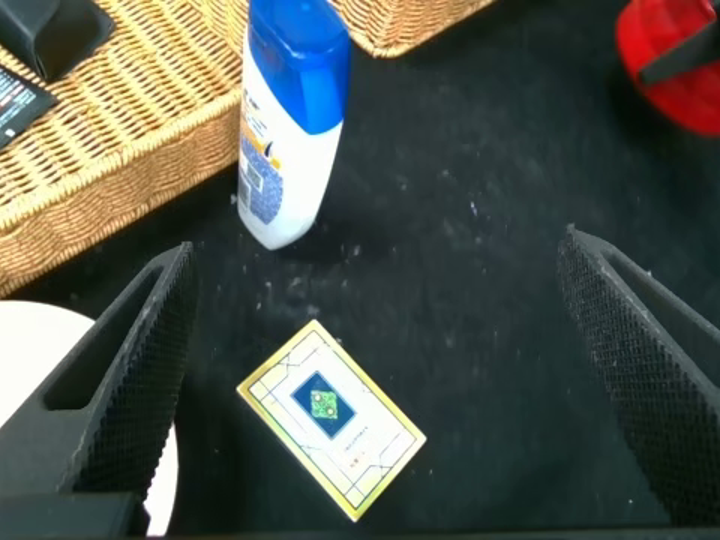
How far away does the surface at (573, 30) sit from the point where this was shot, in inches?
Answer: approx. 19.1 in
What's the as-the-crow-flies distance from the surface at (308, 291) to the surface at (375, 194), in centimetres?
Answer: approx. 9.3 cm
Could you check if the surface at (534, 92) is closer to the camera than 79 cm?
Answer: yes
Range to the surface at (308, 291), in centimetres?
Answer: approx. 31.6 cm
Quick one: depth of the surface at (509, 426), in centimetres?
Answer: approx. 31.5 cm
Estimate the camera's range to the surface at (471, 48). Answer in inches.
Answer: approx. 17.4 in
